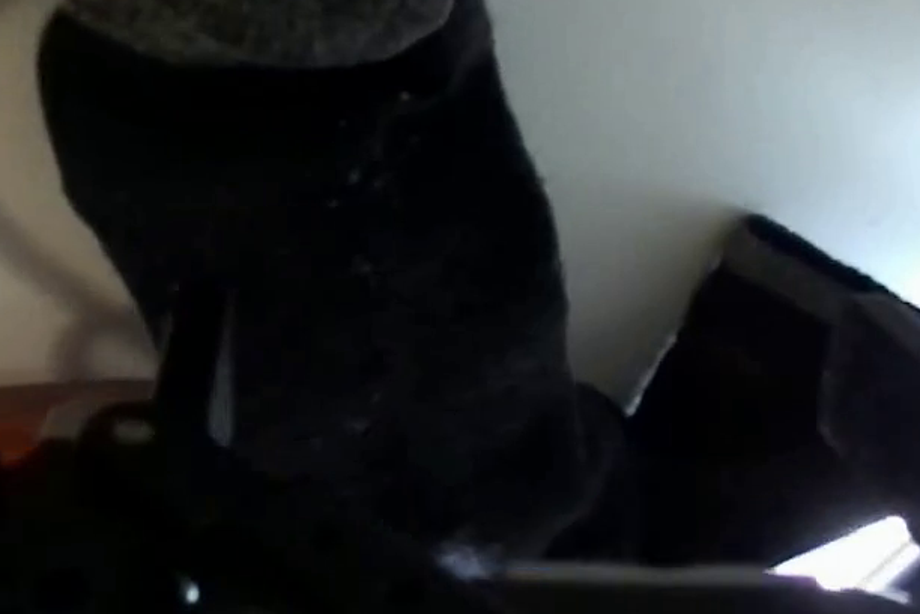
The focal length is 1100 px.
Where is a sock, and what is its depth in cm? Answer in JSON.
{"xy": [292, 154], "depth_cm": 17.3}
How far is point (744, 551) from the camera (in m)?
0.27
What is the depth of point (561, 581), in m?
0.10
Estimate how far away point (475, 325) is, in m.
0.20
